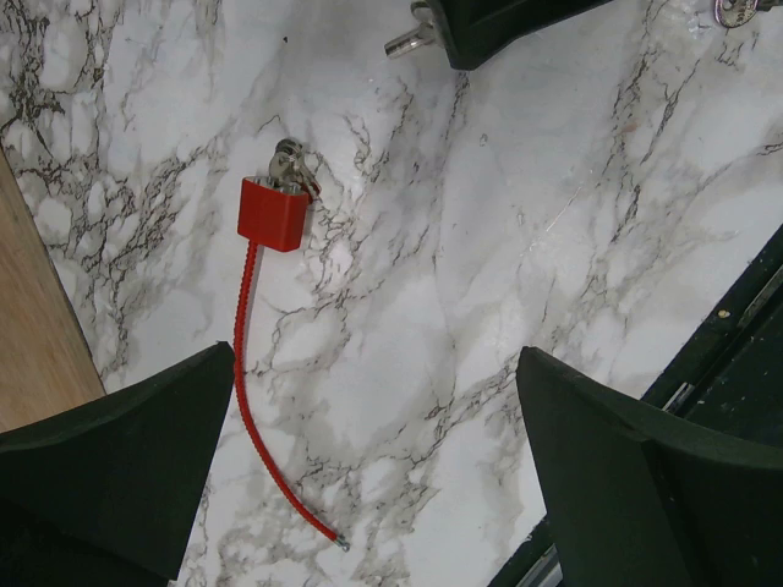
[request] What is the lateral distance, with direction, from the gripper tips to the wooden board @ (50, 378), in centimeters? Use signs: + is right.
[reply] -22.3
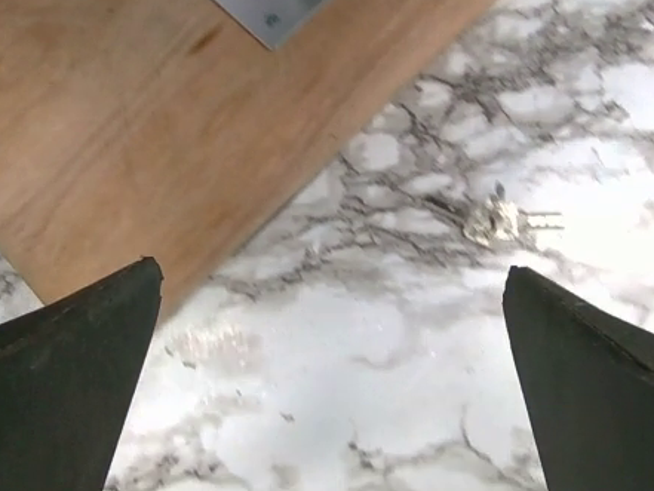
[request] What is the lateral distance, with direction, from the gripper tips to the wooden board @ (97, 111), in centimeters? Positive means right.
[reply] -11.9
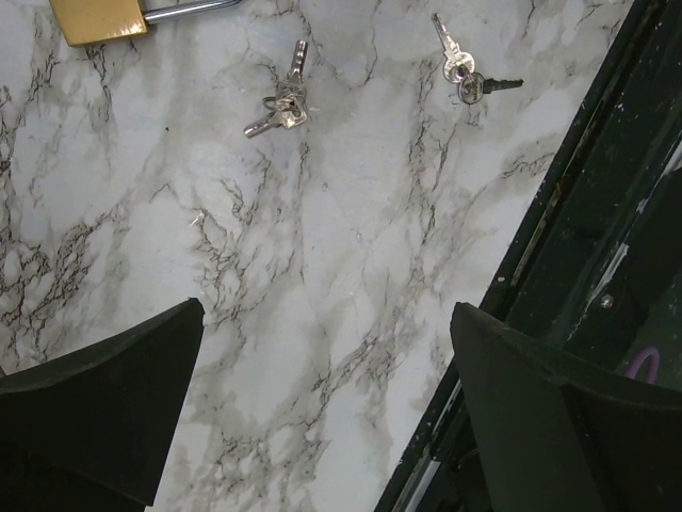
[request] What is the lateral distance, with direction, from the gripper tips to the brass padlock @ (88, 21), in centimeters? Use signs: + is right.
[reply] -13.4
